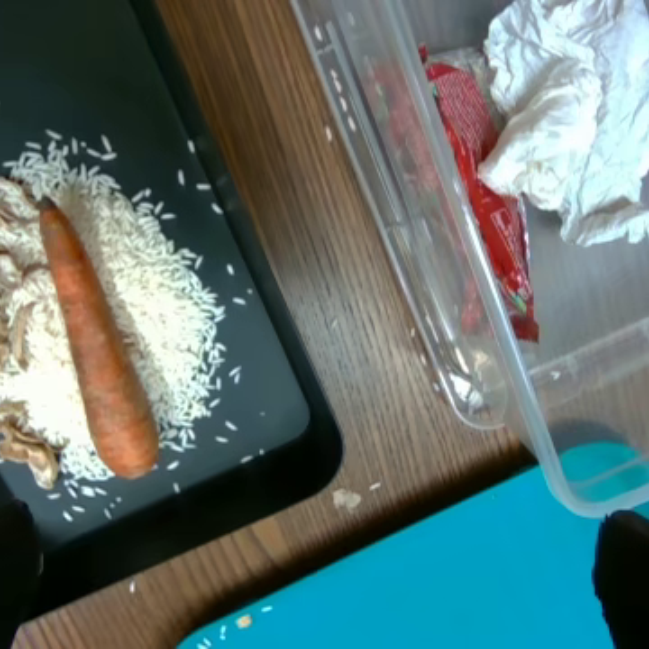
1. need to line the fingers up with the carrot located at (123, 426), which way, left or right? Reply in plain English.
I'm going with left.
2. Q: fingertip offset to the black tray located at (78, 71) in gripper frame? Reply in plain English.
You'd move 10.2 centimeters left, 6.1 centimeters up and 19.7 centimeters forward.
3. how far away is the carrot from the camera in this shot
Reply in plain English.
Approximately 25.6 centimeters.
